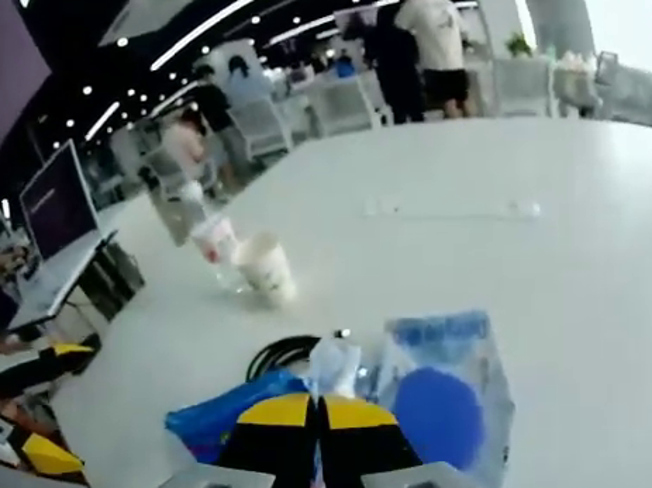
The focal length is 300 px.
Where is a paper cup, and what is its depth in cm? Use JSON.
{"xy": [273, 284], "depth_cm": 36.4}
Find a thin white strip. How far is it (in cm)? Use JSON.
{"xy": [107, 114], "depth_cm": 354.7}
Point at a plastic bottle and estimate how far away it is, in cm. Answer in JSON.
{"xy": [211, 231], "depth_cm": 38.4}
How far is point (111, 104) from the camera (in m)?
3.51
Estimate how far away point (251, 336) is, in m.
0.36
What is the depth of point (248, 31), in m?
3.80
